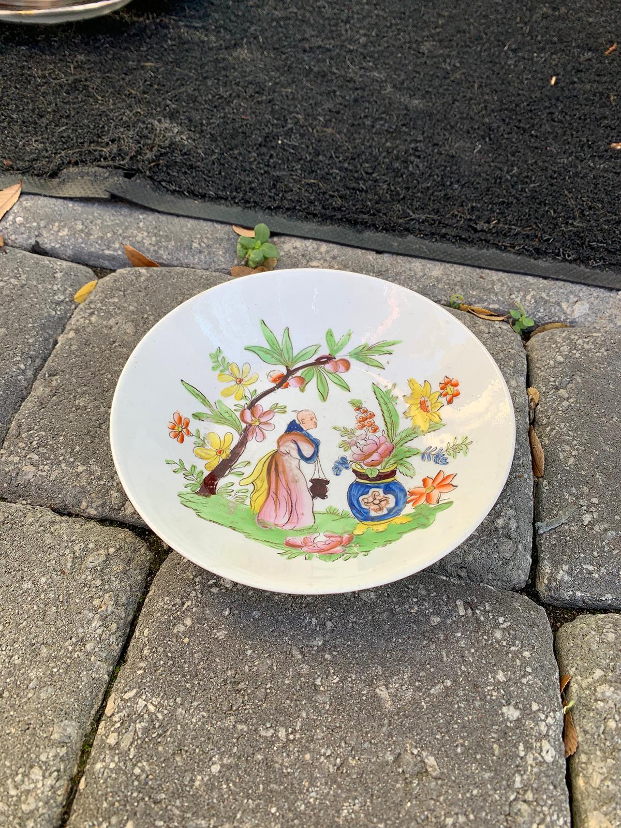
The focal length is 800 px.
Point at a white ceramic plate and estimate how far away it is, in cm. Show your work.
Position in the image: (345, 422)
Edge pixels: (110, 425), (514, 438)
Size in pixels = sqrt((514 - 110)^2 + (438 - 425)^2) = 404 px
Real size: about 14.3 cm
Depth = focal length * real size / size in pixels = 800 * 14.3 / 404 = 28.3 cm
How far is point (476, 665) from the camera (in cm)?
25.6
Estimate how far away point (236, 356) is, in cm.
30.3
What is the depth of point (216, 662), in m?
0.255
